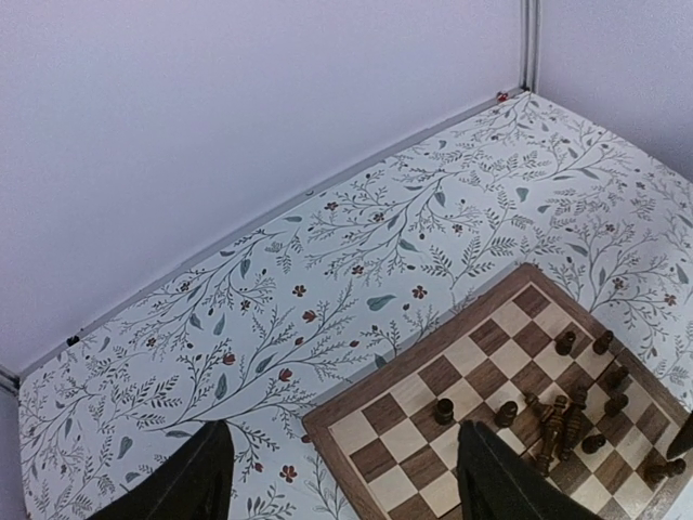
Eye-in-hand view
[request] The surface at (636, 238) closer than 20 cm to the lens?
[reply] No.
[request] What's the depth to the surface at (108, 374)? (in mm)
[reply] About 413 mm.
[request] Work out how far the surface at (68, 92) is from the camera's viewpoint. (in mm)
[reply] About 315 mm.
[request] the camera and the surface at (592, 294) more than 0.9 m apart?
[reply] No.
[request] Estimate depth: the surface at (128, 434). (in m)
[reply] About 0.352 m.
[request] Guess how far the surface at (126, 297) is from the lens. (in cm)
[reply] About 51.3 cm.
